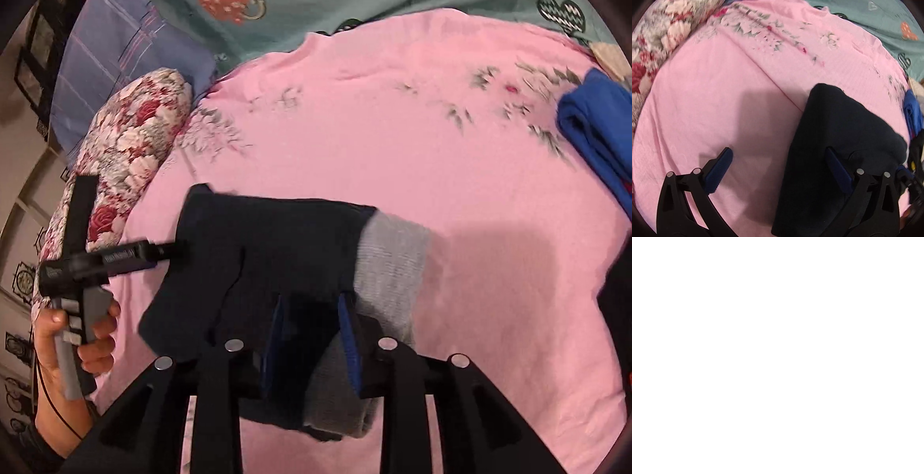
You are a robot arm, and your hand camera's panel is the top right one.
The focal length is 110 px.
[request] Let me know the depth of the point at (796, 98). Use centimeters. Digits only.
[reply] 14.6
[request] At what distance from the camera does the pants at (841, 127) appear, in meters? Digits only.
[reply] 0.115
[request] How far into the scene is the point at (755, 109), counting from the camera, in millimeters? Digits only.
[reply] 133
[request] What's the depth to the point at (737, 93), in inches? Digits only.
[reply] 5.4
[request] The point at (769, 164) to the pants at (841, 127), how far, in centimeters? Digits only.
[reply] 9.3
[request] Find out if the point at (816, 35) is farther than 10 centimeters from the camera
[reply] yes
